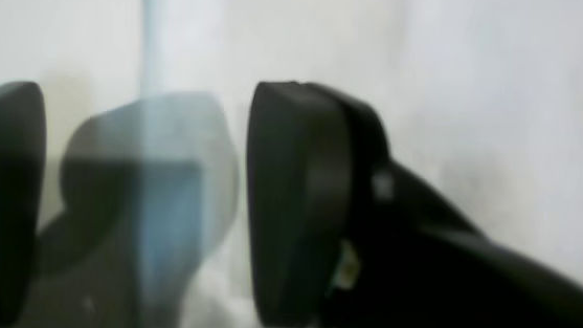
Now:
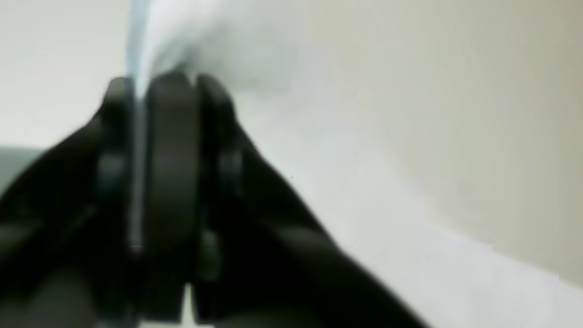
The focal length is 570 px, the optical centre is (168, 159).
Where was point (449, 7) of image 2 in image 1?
out of view
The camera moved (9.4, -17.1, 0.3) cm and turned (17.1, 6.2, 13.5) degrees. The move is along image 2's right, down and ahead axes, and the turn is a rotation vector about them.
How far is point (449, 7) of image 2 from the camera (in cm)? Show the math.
In image 1: out of view, so can't triangulate
Depth ≈ 41.6 cm
